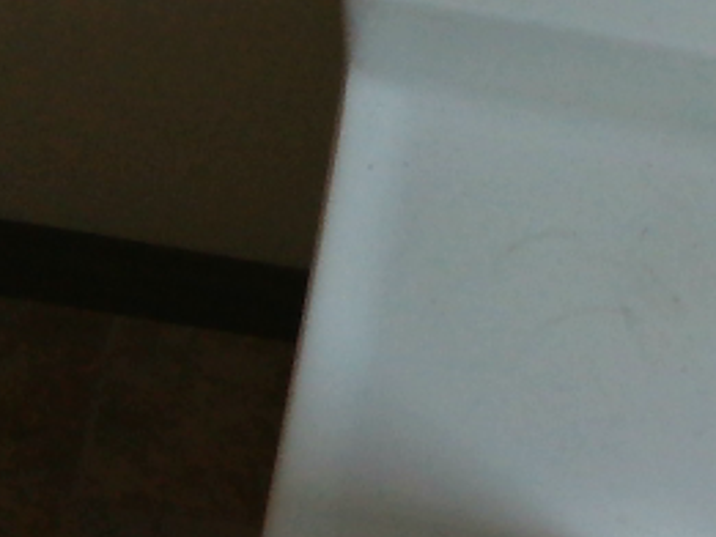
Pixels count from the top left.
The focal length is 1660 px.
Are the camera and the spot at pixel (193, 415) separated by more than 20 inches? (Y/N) Y
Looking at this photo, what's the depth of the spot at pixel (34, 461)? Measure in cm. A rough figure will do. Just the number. 131
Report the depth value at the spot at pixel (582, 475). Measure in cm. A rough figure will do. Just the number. 40
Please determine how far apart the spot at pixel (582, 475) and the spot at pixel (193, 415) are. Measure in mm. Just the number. 929
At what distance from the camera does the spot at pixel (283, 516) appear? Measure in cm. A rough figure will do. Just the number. 40
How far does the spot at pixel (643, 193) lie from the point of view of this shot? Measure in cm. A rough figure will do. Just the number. 40
